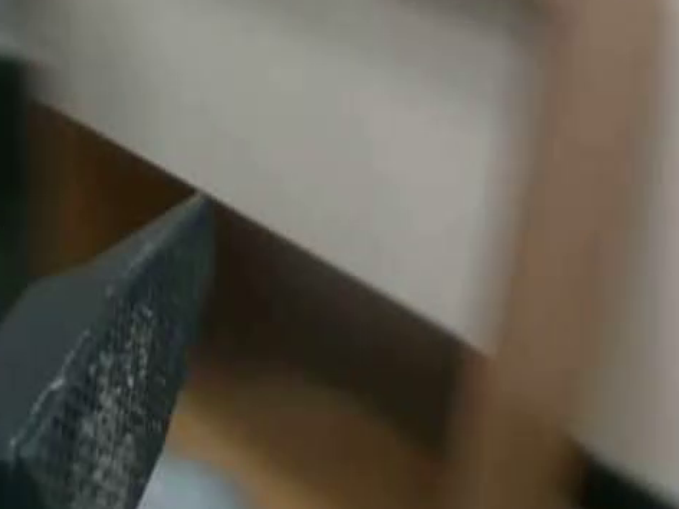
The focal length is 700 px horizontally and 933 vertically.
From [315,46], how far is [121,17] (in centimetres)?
16.6

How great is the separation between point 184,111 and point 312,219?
0.373 ft

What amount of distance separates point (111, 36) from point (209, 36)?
93 millimetres

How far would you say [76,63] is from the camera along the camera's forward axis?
54.3 centimetres

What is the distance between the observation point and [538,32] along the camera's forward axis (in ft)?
1.100

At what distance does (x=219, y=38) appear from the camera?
1.509 ft

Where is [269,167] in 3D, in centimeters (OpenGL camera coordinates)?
(-4.3, 4.3, -45.9)

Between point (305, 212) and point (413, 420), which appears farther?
point (413, 420)

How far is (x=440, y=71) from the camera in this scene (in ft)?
1.224

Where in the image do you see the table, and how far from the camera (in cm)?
(570,7), 32.9 cm

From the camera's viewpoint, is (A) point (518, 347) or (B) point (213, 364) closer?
(A) point (518, 347)

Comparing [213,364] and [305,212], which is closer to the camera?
[305,212]

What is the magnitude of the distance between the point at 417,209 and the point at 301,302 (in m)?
0.461

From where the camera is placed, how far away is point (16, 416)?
86mm

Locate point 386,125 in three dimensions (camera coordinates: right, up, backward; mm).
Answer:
(28, 56, -401)

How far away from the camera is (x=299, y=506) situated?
627mm

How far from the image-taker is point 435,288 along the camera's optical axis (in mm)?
406

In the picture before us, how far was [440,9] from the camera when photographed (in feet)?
1.196
